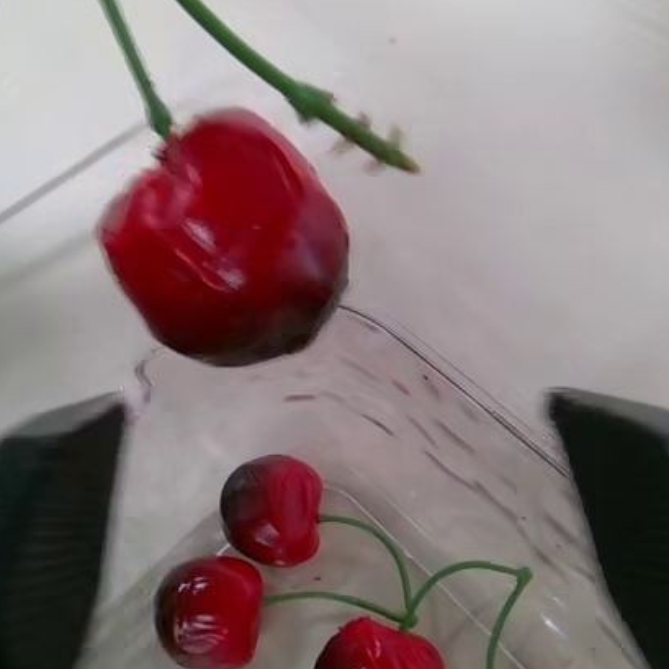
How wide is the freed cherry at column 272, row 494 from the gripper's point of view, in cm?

Something like 3 centimeters.

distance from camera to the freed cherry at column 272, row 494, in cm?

Somewhere near 18 centimeters.

